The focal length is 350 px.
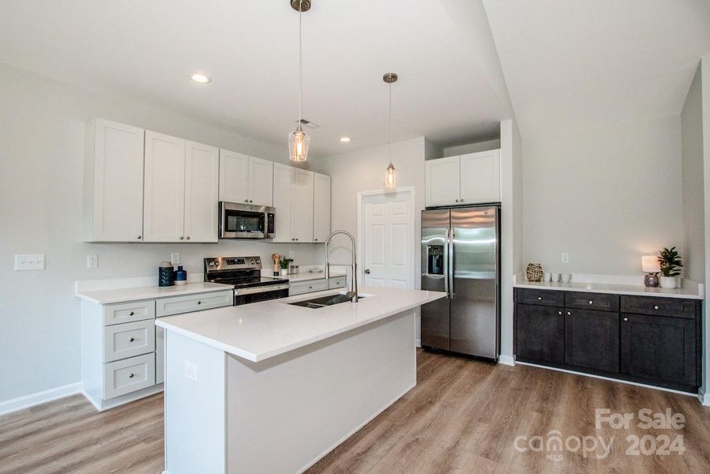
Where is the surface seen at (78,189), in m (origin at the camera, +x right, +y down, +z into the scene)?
(-2.38, -0.41, 3.02)

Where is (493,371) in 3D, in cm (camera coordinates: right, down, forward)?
(140, 137, 355)

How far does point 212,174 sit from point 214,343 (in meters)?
2.58

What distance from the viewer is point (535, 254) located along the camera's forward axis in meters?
4.27

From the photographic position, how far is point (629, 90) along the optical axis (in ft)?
10.8

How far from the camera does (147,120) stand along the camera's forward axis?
3.42 m

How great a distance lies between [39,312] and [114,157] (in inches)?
54.2

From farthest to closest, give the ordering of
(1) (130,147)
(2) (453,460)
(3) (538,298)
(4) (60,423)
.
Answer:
(3) (538,298), (1) (130,147), (4) (60,423), (2) (453,460)

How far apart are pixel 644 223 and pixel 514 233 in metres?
1.30

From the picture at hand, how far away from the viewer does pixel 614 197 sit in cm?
383

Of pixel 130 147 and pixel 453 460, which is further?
pixel 130 147

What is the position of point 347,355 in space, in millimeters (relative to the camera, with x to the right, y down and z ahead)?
(-48, 801, 2357)

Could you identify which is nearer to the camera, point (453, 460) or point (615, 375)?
point (453, 460)

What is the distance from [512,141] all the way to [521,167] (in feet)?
1.99

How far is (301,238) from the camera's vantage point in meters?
4.79

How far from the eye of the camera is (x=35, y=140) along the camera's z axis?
9.16 feet

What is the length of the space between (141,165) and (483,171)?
348 centimetres

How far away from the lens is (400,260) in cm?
460

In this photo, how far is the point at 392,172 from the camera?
3035 mm

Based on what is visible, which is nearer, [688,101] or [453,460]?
[453,460]

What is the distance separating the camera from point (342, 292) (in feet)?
9.76

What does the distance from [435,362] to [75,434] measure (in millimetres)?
3131

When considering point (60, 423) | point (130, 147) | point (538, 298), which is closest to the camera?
point (60, 423)
